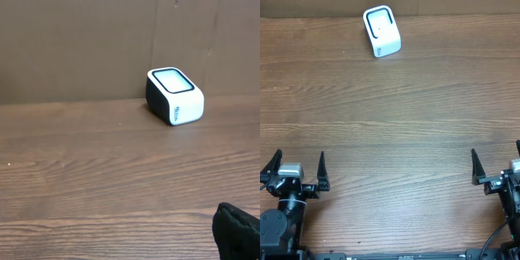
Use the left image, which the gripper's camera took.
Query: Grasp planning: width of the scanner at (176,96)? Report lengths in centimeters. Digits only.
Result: 12.4
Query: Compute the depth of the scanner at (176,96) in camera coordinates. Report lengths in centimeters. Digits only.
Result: 47.5
